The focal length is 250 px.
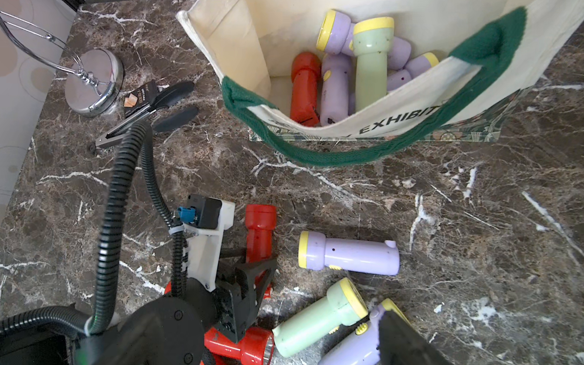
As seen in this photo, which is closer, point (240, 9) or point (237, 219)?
point (240, 9)

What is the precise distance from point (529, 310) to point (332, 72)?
350 mm

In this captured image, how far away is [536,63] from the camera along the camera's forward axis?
0.224 m

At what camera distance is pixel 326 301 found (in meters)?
0.312

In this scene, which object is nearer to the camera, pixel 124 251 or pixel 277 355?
pixel 277 355

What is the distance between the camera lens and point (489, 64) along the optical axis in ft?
0.492

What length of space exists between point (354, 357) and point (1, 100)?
852mm

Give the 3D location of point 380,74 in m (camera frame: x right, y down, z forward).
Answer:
(0.104, -0.121, 0.312)

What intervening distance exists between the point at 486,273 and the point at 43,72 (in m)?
0.977

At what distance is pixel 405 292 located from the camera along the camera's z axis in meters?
0.328

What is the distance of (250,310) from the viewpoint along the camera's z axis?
0.275 m

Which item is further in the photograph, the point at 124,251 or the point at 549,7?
the point at 124,251

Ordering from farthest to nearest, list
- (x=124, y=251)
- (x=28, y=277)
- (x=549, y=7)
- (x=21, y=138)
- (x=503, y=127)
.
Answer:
(x=21, y=138) > (x=28, y=277) > (x=124, y=251) > (x=503, y=127) > (x=549, y=7)

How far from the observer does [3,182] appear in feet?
1.739

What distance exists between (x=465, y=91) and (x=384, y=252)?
0.615ft

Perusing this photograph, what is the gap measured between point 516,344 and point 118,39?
2.735 ft

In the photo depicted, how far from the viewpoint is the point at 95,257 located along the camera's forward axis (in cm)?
42.9

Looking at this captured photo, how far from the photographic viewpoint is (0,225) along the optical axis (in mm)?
535

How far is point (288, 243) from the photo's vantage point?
368 millimetres

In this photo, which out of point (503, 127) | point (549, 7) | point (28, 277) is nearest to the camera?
point (549, 7)

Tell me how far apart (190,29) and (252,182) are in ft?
0.768

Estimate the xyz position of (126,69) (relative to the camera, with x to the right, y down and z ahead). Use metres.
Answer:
(-0.361, -0.230, 0.510)

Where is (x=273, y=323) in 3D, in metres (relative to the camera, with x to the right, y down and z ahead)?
(-0.028, 0.187, 0.349)
